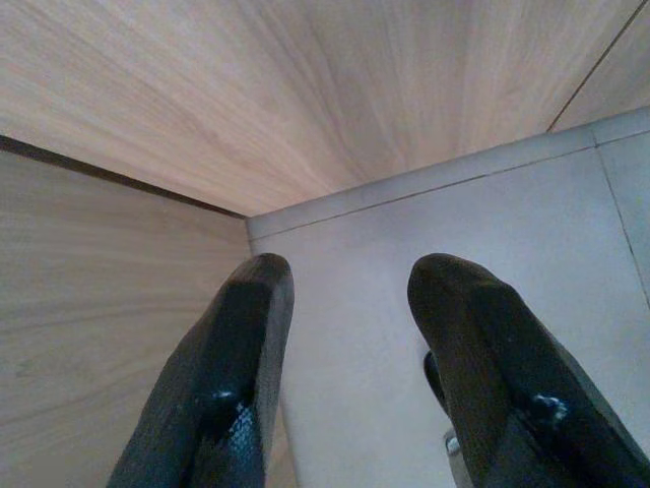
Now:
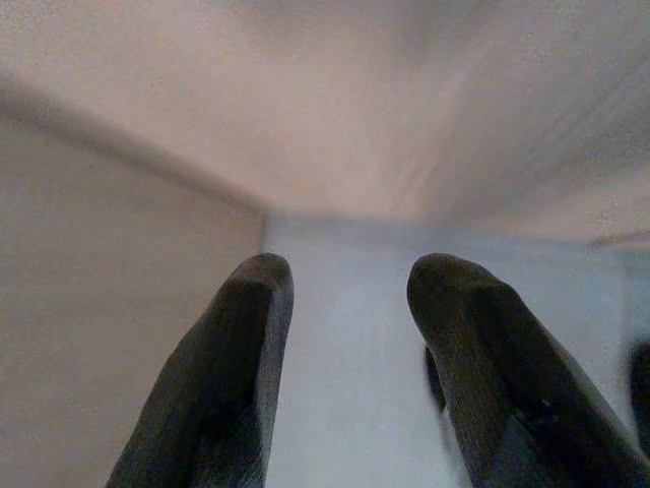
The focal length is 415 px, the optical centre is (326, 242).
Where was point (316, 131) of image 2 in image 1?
[213, 80]
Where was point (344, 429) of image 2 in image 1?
[392, 400]
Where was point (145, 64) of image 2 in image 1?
[42, 51]
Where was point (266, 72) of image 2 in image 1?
[131, 20]
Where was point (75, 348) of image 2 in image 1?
[88, 349]
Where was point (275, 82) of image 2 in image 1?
[144, 29]
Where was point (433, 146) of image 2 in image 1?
[313, 57]
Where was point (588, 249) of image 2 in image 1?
[551, 146]
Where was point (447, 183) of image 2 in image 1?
[363, 105]
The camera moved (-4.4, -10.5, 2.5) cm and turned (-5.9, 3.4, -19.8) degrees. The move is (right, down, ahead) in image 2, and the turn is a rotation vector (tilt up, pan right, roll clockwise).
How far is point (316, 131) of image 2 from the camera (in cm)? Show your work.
Match in image 1: (213, 80)
Lens distortion: small
Without the rotation = (213, 80) rotated by (5.9, -3.4, 19.8) degrees = (254, -9)
Parallax in y = -9 - 131 = -140 px
Pixels from centre = -9 - 242 = -251 px
Depth = (focal length · move down - pixels from centre · move ahead) / parallax = (415 · (-10.5) - (-251) · 2.5) / (-140) = (-4357.5 - (-627.5)) / (-140) = -3730 / (-140) = 26.6 cm
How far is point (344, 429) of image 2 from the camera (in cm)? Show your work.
Match in image 1: (392, 400)
Lens distortion: small
Without the rotation = (392, 400) rotated by (5.9, -3.4, 19.8) degrees = (318, 361)
Parallax in y = 361 - 429 = -68 px
Pixels from centre = 361 - 242 = 119 px
Depth = (focal length · move down - pixels from centre · move ahead) / parallax = (415 · (-10.5) - 119 · 2.5) / (-68) = (-4357.5 - 297.5) / (-68) = -4655 / (-68) = 68.5 cm
